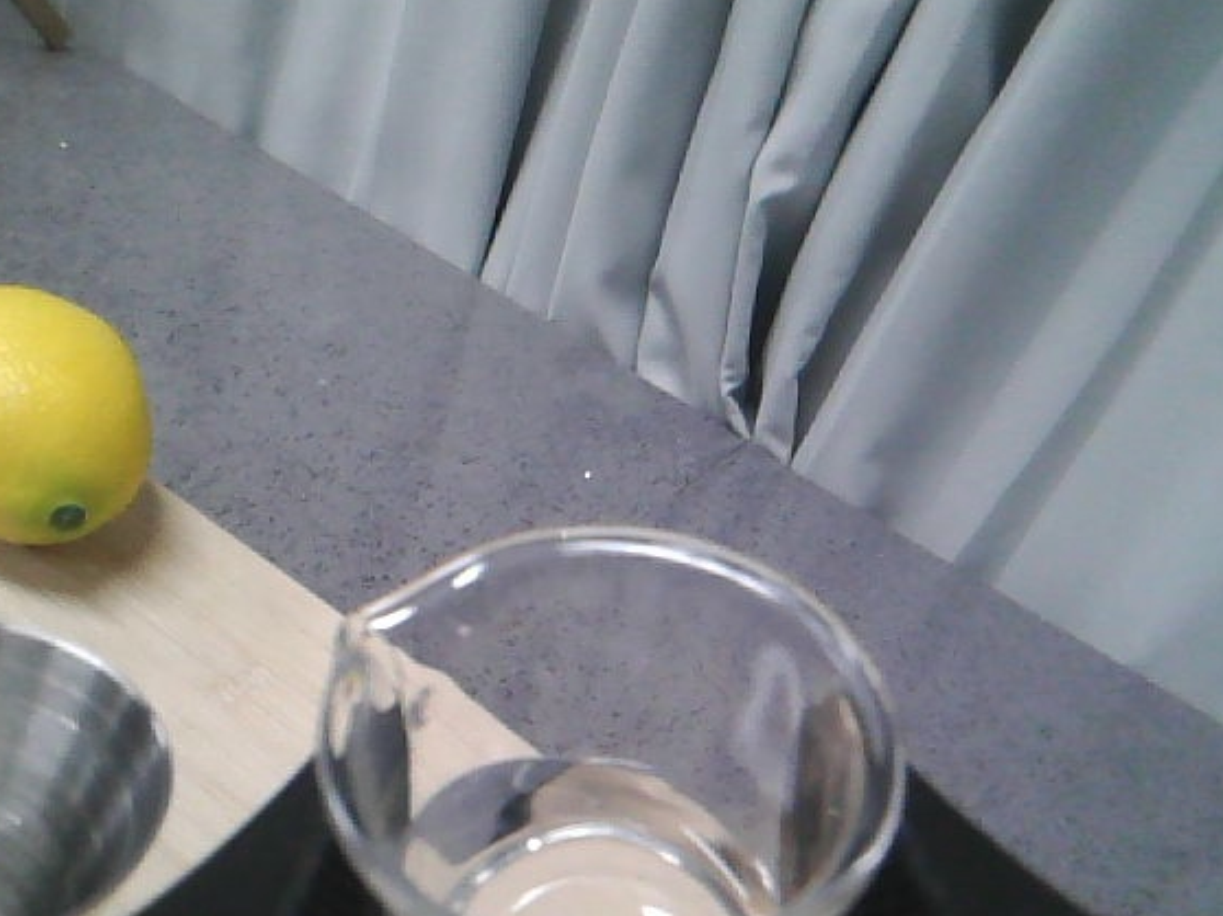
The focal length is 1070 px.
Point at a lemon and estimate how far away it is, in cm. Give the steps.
Location: (25, 408)
Opposite edges: (26, 288), (26, 542)
Size in pixels = 542 - 288 = 254 px
Physical size: about 7.3 cm
Distance from the camera = focal length * physical size / size in pixels = 1070 * 7.3 / 254 = 30.8 cm
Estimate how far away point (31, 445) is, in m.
0.28
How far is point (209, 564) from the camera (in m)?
0.34
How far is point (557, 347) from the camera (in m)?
0.64
